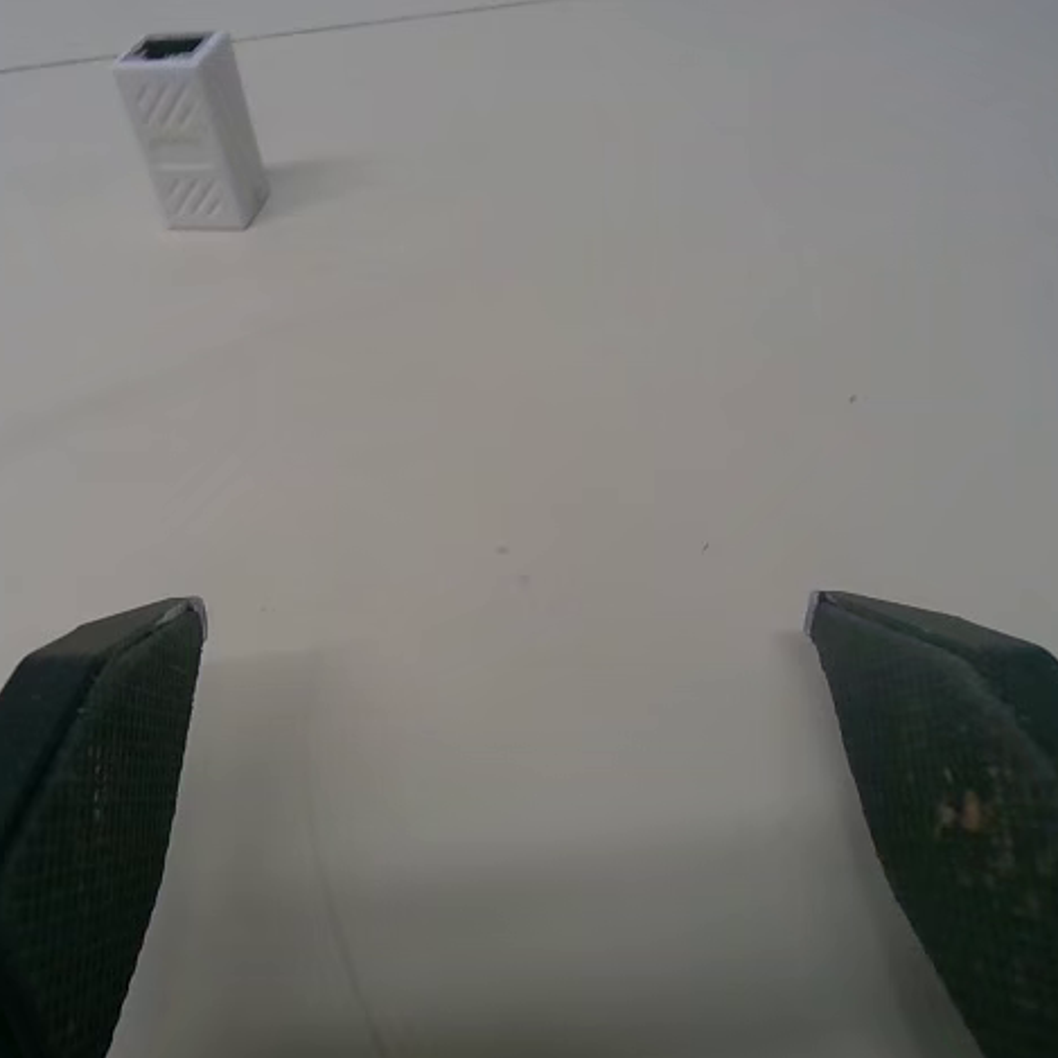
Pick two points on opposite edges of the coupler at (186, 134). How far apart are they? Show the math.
Actual span ≈ 2.3 cm
Endpoints: (140, 147), (249, 118)
Apparent span = sqrt((249 - 140)^2 + (147 - 118)^2) = 113 px
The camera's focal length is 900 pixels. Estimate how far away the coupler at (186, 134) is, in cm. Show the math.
Depth = focal length * actual span / apparent span = 900 * 2.3 / 113 = 18.3 cm
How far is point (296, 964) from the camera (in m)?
0.090
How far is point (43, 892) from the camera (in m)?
0.062
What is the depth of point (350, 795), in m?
0.100
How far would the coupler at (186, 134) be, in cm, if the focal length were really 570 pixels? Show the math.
Depth = focal length * actual span / apparent span = 570 * 2.3 / 113 = 11.6 cm
